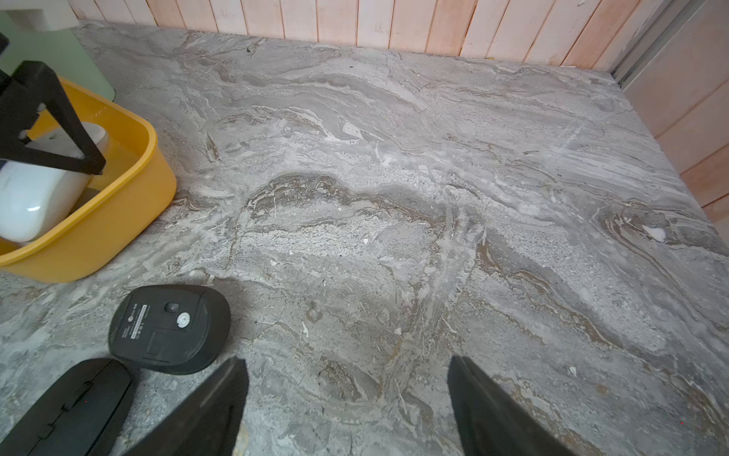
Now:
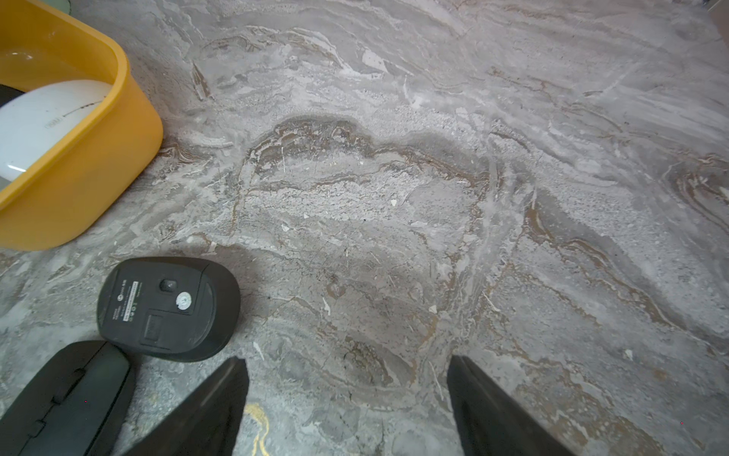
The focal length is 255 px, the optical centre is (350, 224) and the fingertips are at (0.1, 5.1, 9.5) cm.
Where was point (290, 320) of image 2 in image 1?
[273, 341]
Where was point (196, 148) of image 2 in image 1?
[204, 198]
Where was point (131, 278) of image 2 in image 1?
[141, 302]
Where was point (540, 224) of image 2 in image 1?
[490, 257]
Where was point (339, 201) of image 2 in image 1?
[320, 240]
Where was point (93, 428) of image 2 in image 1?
[94, 433]
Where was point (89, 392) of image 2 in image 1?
[94, 402]
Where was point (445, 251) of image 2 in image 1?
[409, 281]
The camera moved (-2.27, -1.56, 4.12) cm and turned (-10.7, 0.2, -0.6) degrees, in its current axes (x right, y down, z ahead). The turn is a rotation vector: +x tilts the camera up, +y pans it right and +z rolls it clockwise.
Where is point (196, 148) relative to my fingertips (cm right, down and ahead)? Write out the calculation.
Same point in image 1: (204, 198)
Lens distortion: small
With the camera's turn undone = (204, 198) rotated by (10.7, -0.2, 0.6) degrees = (198, 147)
Disparity in x = 198 - 196 = 2 px, too small to triangulate
Depth ~ 23.8 cm
Right of the camera ~ -14.3 cm
Down from the camera ~ -6.7 cm
From the fingertips = (right, down, depth) - fingertips = (-14.3, -6.7, 23.8) - (0.1, 5.1, 9.5) = (-14.4, -11.8, 14.3) cm
Would the fingertips close on that exact spot? no
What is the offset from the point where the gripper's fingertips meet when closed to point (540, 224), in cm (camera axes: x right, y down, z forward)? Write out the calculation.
Same point in image 1: (490, 257)
Lens distortion: small
With the camera's turn undone = (490, 257) rotated by (10.7, -0.2, 0.6) degrees = (488, 211)
Disparity in x = 488 - 540 = -52 px
Pixels from centre = 488 - 350 = 138 px
Depth = (focal length * move right - pixels from centre * move ahead) / disparity = (255 * (-2.27) - 138 * 4.12) / (-52) = (-578.85 - 568.56) / (-52) = -1147.41 / (-52) = 22.1 cm
Right of the camera = (x - centre x) * depth / focal length = (540 - 350) * 22.1 / 255 = 16.5 cm
Down from the camera = (y - centre y) * depth / focal length = (224 - 224) * 22.1 / 255 = 0.0 cm
From the fingertips = (right, down, depth) - fingertips = (16.5, 0.0, 22.1) - (0.1, 5.1, 9.5) = (16.4, -5.1, 12.6) cm
Would the fingertips close on that exact spot? no
